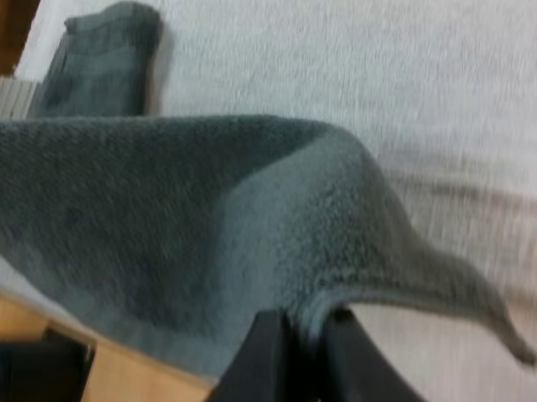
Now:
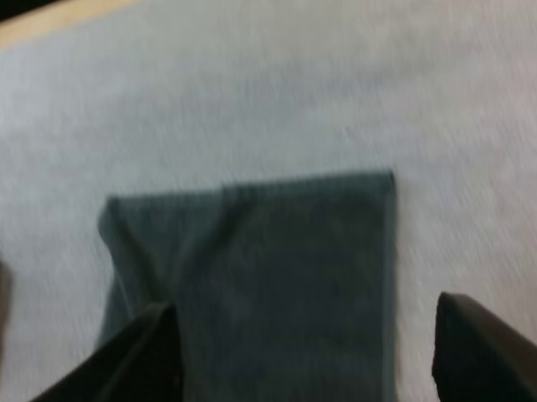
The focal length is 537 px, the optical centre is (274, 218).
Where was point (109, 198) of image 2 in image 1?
out of view
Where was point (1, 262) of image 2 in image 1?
[162, 21]
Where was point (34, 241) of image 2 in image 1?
[199, 6]
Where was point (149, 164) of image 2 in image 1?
out of view
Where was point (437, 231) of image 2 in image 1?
out of view
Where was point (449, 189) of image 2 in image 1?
out of view
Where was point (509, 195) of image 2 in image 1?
out of view
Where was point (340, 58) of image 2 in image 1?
out of view
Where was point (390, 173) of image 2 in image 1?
out of view
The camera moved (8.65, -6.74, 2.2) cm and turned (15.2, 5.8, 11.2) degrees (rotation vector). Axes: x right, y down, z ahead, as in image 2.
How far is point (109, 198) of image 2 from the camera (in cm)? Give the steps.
Same point in image 1: out of view, so can't triangulate
Depth by eye ~ 54.4 cm
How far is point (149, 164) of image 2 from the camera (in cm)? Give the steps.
Same point in image 1: out of view, so can't triangulate
Depth by eye ~ 53.4 cm
